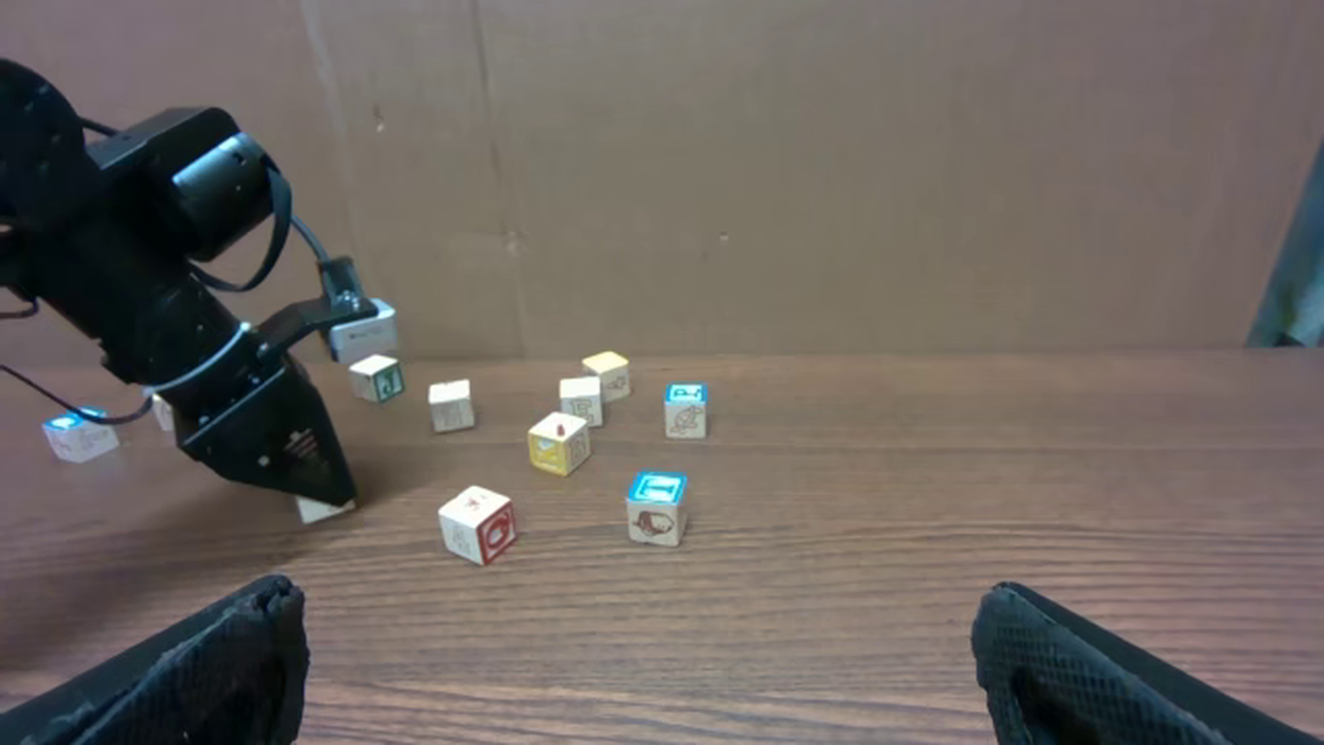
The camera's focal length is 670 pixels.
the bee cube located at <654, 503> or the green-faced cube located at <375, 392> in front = the bee cube
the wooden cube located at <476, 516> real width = 2 inches
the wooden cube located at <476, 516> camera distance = 15 inches
